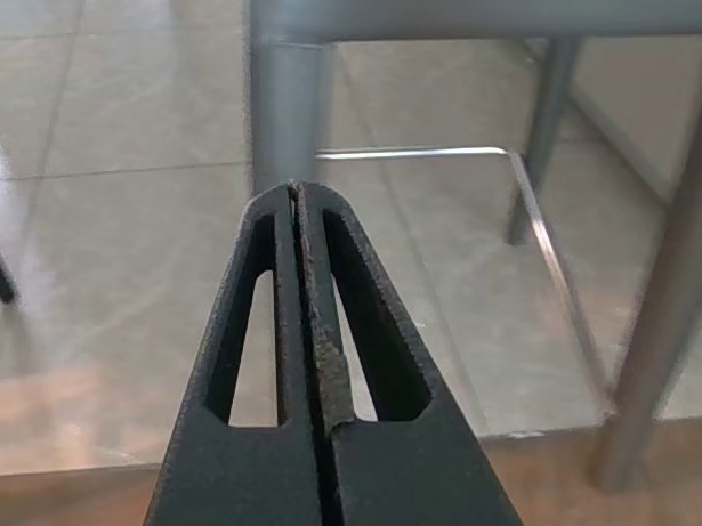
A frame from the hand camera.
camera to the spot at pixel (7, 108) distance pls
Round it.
Roughly 137 centimetres
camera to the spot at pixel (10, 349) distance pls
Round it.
Roughly 93 centimetres
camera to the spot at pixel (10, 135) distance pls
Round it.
Roughly 130 centimetres
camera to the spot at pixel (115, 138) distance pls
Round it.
Roughly 131 centimetres
